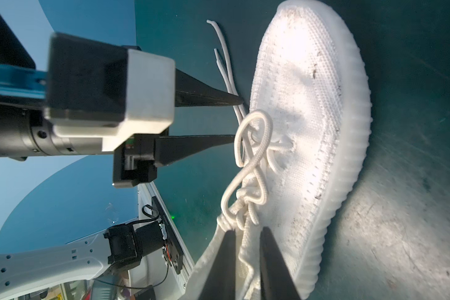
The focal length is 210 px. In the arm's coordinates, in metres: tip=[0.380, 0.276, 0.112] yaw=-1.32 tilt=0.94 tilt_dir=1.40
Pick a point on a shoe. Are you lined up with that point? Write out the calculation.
Shoe: at (303, 133)
Going straight down, the gripper lands at: (326, 191)
Gap right in the picture ~ -0.014 m
Gap up in the picture ~ 0.035 m
Picture right, in the arm's axes = (cos(yaw), sin(yaw)) = (cos(-1.32), sin(-1.32)) = (0.248, -0.969)
Picture up, in the arm's axes = (-sin(yaw), cos(yaw)) = (0.969, 0.248)
Move = gap right * picture right + gap up * picture up = -0.014 * (0.248, -0.969) + 0.035 * (0.969, 0.248) = (0.030, 0.022) m
Goal = tip + move = (0.380, 0.276) + (0.030, 0.022) = (0.410, 0.298) m
Distance to move = sqrt(0.030**2 + 0.022**2) = 0.037 m
Lined up (within 0.02 m)? 0.037 >= 0.02, so no
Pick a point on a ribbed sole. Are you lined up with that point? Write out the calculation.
Ribbed sole: at (354, 132)
Going straight down, the gripper lands at: (326, 191)
Gap right in the picture ~ 0.013 m
Gap up in the picture ~ 0.038 m
Picture right, in the arm's axes = (cos(yaw), sin(yaw)) = (cos(-1.32), sin(-1.32)) = (0.248, -0.969)
Picture up, in the arm's axes = (-sin(yaw), cos(yaw)) = (0.969, 0.248)
Move = gap right * picture right + gap up * picture up = 0.013 * (0.248, -0.969) + 0.038 * (0.969, 0.248) = (0.040, -0.003) m
Goal = tip + move = (0.380, 0.276) + (0.040, -0.003) = (0.420, 0.273) m
Distance to move = sqrt(0.040**2 + (-0.003)**2) = 0.040 m
Lined up (within 0.02 m)? 0.040 >= 0.02, so no
